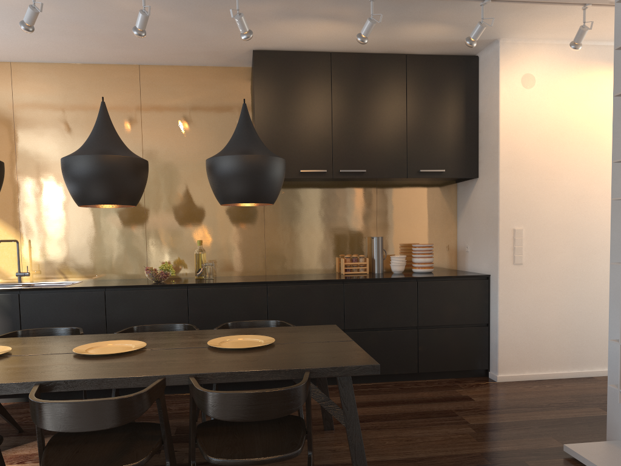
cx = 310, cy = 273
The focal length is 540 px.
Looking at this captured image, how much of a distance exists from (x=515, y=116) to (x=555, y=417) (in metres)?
2.36

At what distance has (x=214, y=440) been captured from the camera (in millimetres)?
2239

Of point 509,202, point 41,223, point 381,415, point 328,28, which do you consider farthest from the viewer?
point 41,223

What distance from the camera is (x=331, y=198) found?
16.6 ft

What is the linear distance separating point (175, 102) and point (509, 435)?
12.6ft

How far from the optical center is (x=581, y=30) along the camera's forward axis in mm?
3652

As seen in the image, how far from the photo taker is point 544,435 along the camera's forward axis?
10.7 feet

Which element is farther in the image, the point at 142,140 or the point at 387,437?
the point at 142,140

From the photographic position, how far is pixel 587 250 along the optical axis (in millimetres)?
4509

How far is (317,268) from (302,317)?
815mm

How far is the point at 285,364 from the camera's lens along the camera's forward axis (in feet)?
7.79

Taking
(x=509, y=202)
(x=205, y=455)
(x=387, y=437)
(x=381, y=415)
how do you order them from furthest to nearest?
1. (x=509, y=202)
2. (x=381, y=415)
3. (x=387, y=437)
4. (x=205, y=455)

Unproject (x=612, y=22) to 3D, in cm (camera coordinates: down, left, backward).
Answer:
(-187, -225, -400)

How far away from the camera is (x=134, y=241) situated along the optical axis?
4846 millimetres

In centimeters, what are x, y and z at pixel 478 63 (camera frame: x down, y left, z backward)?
(-183, -146, -467)

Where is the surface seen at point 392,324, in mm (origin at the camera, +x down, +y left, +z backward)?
(431, -687, -4482)

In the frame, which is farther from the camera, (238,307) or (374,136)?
(374,136)

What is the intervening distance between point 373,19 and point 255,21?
92 centimetres

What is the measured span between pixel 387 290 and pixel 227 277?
1434 mm

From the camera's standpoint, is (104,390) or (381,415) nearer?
(381,415)

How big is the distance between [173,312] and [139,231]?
40.4 inches

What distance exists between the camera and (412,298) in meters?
4.49

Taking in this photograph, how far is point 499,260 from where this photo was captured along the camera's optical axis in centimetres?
442
